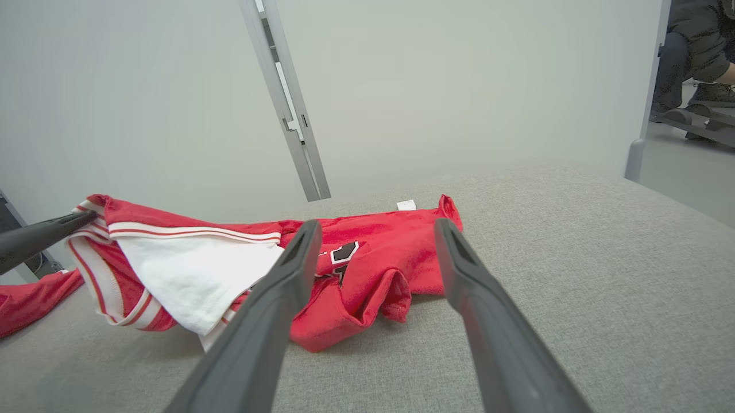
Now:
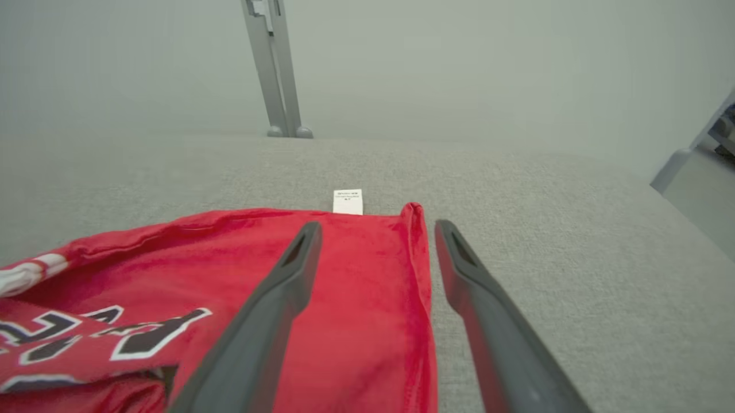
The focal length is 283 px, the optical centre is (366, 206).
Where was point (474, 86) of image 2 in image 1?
[451, 139]
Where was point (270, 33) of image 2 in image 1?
[302, 142]
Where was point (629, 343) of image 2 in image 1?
[565, 232]
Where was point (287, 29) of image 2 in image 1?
[314, 135]
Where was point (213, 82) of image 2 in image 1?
[265, 182]
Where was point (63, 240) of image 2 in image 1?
hidden
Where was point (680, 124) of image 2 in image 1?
[623, 122]
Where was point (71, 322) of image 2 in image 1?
hidden
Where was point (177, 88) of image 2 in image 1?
[239, 193]
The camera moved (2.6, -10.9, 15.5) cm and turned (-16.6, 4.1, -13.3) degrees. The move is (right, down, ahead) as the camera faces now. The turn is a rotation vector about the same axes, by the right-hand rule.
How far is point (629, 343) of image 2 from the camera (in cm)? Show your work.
In image 1: (565, 232)
Lens distortion: too large to triangulate
Depth ≈ 18.2 cm
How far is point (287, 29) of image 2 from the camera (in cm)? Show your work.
In image 1: (314, 135)
Lens distortion: small
With the camera's turn undone = (314, 135) rotated by (16.6, -4.1, 13.3) degrees = (315, 22)
Parallax in x = 315 - 287 = 28 px
Pixels from centre = 315 - 366 = -51 px
Depth = (focal length * move right - pixels from centre * move ahead) / parallax = (283 * 2.6 - (-51) * 15.5) / 28 = (735.8 - (-790.5)) / 28 = 1526.3 / 28 = 54.5 cm
